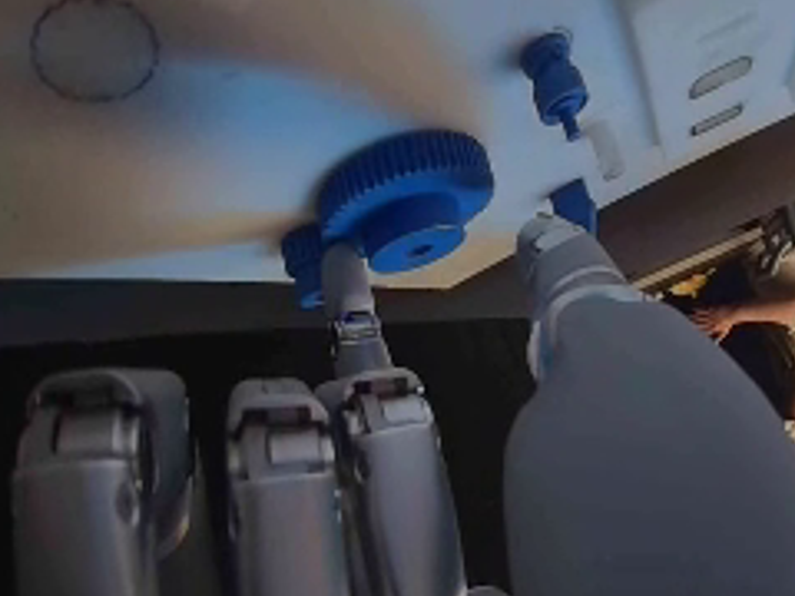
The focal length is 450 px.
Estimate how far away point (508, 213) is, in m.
0.217
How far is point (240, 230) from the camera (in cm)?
13.7
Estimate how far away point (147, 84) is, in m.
0.068
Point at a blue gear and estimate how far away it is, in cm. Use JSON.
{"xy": [405, 203], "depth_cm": 13.4}
